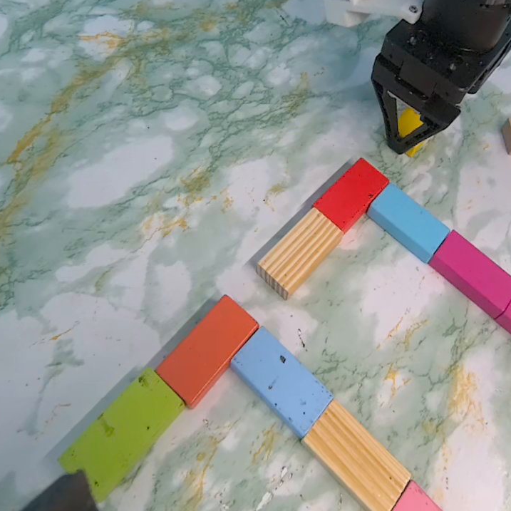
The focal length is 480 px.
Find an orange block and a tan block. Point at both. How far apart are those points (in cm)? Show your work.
Orange block: pixel (200, 359), depth ≈ 28.8 cm
Tan block: pixel (367, 470), depth ≈ 27.4 cm
Offset across the image ≈ 11.3 cm
Depth offset = 28.8 - 27.4 = 1.4 cm
Distance = sqrt(offset across the image^2 + depth offset^2) = sqrt(11.3^2 + 1.4^2) = 11.4 cm
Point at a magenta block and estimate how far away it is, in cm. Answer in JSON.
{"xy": [471, 270], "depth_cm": 34.7}
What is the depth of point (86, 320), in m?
0.302
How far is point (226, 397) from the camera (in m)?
0.293
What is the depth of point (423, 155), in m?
0.411
